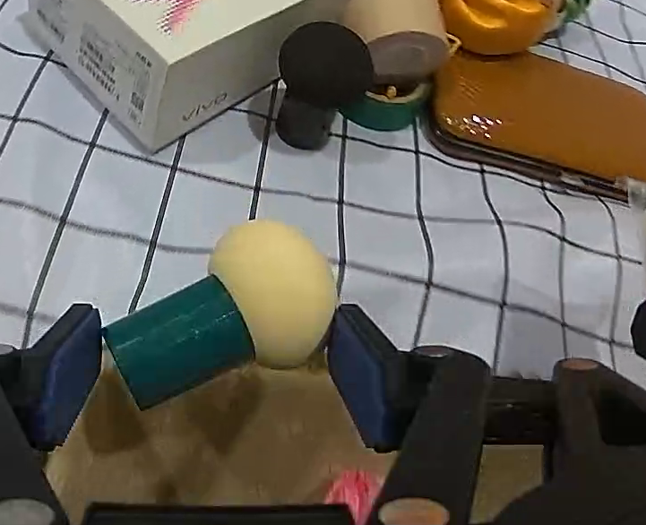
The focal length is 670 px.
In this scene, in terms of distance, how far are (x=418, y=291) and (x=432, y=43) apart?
4.25 inches

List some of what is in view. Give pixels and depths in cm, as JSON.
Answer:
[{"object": "mushroom-shaped sponge", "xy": [228, 318], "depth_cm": 14.7}]

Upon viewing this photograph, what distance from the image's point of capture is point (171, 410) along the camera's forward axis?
0.740 feet

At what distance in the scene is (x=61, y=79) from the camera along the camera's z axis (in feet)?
0.872

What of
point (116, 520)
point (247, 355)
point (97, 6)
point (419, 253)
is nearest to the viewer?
point (116, 520)

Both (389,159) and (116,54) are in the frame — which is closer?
(116,54)

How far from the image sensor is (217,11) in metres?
0.237

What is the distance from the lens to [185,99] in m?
0.245

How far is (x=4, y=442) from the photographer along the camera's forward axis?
7.3cm

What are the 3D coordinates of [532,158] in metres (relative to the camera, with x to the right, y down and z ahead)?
(0.101, -0.047, 0.306)

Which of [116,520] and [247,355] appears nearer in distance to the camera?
[116,520]

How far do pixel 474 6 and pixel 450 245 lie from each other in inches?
4.73

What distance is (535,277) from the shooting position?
0.895 ft

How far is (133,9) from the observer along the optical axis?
22.3 cm

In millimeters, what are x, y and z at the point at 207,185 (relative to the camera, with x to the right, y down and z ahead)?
(-46, -30, 263)

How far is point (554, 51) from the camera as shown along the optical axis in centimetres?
38.5

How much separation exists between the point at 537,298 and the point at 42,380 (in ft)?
0.704

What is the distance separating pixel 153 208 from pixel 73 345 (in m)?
0.137
